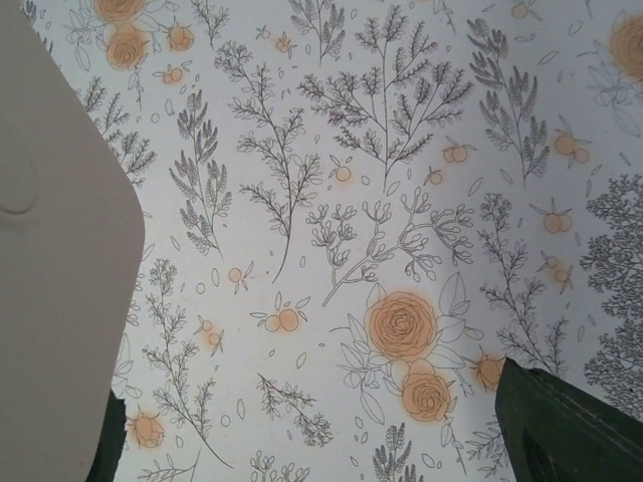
Operator: What's the camera depth reading for pixel (601, 285) (mm)? Answer in a sentence.
Robot: That's 242 millimetres.
Operator: Give me the range from the camera to pixel (601, 125). Measure in mm. Answer in a sentence.
Robot: It's 255 millimetres away.
Operator: How far into the scene is pixel (316, 38), counting from the camera (mm)? Tell me briefly.
Robot: Roughly 278 millimetres from the viewpoint.
Operator: What's the camera depth reading for pixel (398, 146) (mm)? Tell me briefly.
Robot: Somewhere near 263 millimetres.
Operator: From the camera, how far is pixel (569, 152) (mm)? Tell me briefly.
Robot: About 254 millimetres.
Operator: depth from camera for pixel (198, 432)
Measure in mm. Tell me briefly.
Robot: Roughly 249 millimetres from the viewpoint.
Operator: Camera-to-pixel (543, 64) range (mm)? Tell me briefly.
Robot: Looks like 263 millimetres.
